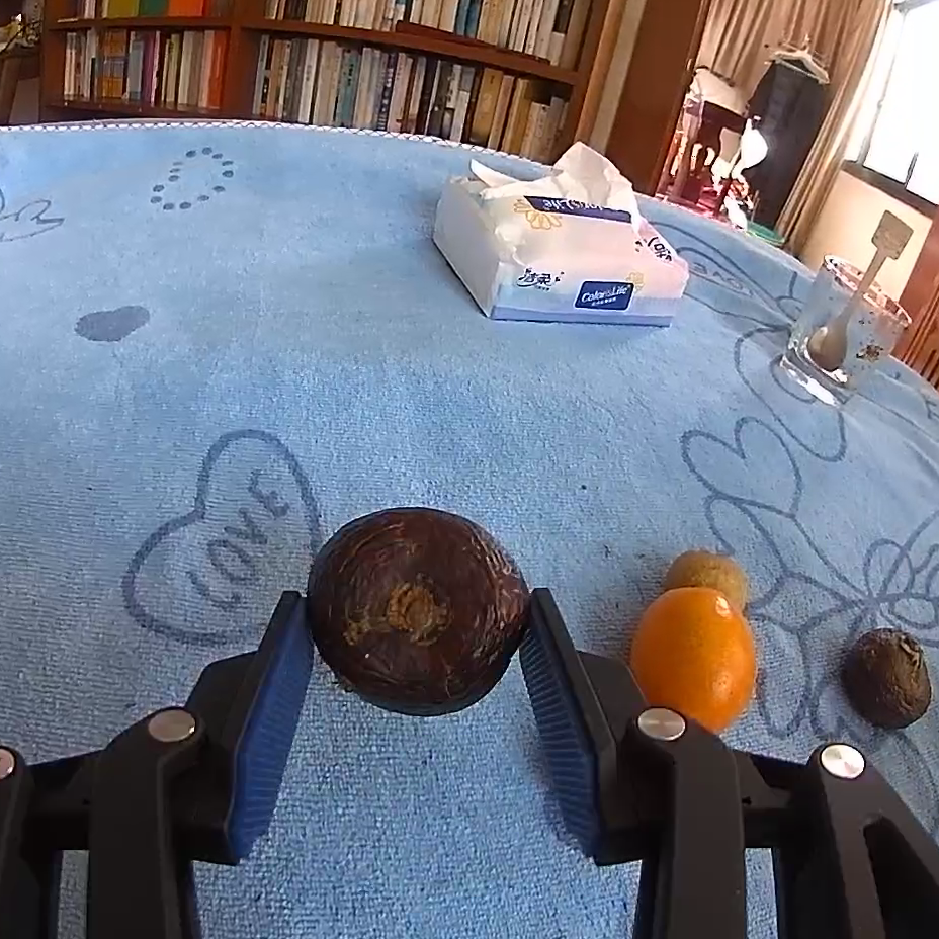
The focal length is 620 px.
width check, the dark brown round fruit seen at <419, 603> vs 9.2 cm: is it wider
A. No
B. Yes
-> A.
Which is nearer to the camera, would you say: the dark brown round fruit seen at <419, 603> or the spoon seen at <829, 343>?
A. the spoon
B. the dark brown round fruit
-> B.
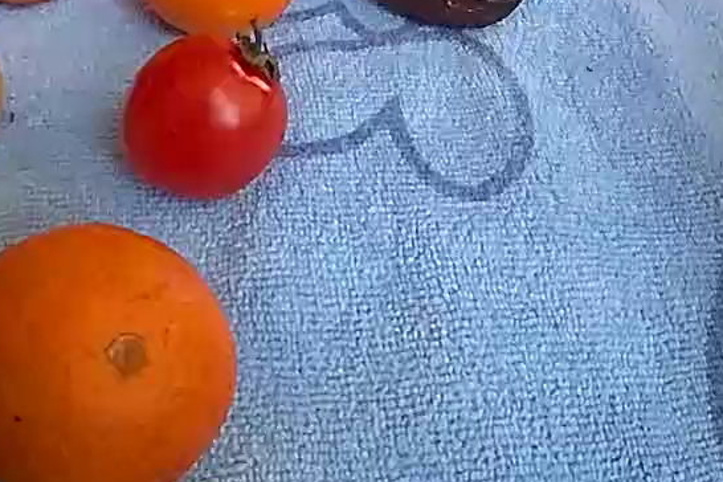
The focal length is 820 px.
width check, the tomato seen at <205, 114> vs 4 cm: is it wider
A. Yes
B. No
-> B.
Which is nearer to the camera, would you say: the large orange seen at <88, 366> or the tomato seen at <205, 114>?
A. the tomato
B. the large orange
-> B.
